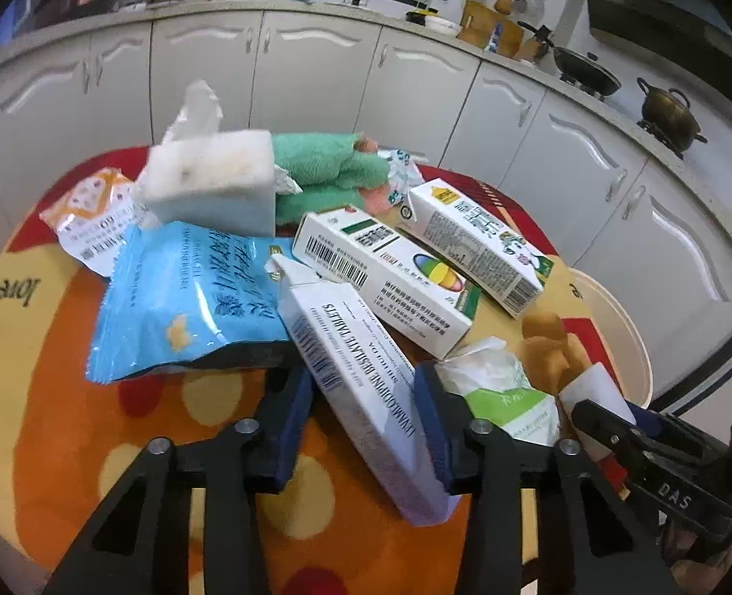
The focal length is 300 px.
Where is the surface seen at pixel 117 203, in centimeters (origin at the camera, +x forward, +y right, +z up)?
(15.9, -18.2, 6.9)

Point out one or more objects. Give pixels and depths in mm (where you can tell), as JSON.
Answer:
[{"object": "white sponge block", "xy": [214, 182], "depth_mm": 98}, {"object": "milk carton", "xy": [475, 241], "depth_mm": 194}, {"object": "white tablet box", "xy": [361, 384], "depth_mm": 104}, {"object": "blue snack bag", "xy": [179, 296], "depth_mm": 94}, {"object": "green towel", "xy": [328, 171], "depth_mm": 174}, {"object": "orange-and-white wrapper", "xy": [90, 211]}]

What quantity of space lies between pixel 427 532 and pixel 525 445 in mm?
73

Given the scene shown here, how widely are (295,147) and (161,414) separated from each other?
0.539ft

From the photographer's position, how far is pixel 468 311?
14.9 centimetres

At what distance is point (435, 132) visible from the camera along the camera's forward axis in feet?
4.13

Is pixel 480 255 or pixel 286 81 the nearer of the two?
pixel 480 255

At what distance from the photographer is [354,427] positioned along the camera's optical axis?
10.4 centimetres

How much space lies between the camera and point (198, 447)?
0.07 metres

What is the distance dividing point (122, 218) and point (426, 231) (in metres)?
0.22

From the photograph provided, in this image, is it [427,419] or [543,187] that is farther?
[543,187]

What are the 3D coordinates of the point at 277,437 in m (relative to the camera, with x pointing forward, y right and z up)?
(0.073, -0.024, -0.038)

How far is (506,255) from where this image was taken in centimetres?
18.6

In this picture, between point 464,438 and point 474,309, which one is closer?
point 464,438

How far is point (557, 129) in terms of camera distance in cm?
70.2

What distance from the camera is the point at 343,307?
0.12 meters

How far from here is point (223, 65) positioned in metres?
0.82

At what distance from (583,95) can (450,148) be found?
0.81m
